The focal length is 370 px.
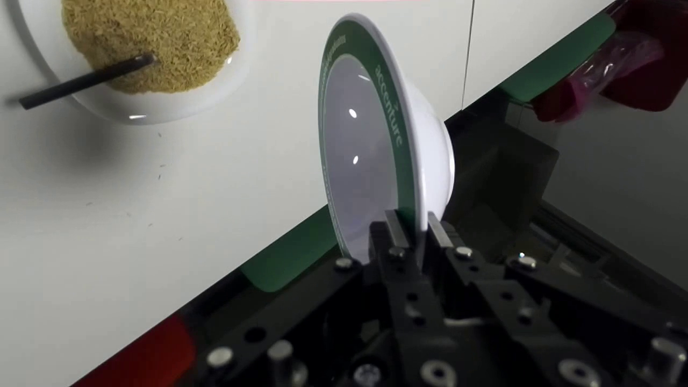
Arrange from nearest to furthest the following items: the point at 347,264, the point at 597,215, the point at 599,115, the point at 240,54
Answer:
the point at 347,264, the point at 240,54, the point at 599,115, the point at 597,215

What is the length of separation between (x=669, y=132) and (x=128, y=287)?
246.0cm

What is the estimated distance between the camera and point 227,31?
0.44 meters

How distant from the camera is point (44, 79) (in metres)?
0.38

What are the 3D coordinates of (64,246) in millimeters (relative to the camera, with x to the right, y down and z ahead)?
(-377, 74, 507)

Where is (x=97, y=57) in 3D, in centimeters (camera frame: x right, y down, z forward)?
(-25.6, -14.4, 39.0)

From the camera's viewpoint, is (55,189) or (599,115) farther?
(599,115)

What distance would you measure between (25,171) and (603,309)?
1.780 ft

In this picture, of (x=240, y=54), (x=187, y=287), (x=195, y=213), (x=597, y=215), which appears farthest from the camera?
(x=597, y=215)

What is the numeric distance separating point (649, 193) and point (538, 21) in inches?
74.90

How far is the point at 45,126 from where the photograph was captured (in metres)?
0.41

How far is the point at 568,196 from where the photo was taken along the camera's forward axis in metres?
2.59

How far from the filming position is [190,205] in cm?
59.4

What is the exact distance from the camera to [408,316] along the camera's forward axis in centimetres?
8.8

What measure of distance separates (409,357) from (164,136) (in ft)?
1.66

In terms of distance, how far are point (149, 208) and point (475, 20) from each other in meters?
0.71

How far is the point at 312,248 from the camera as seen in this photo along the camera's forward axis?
874mm

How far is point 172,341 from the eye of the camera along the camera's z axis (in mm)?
813

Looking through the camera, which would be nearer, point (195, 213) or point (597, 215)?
point (195, 213)

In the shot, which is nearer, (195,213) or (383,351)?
(383,351)

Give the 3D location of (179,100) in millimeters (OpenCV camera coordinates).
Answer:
(-198, -115, 457)

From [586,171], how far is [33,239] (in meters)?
2.75

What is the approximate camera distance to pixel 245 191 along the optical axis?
647 millimetres
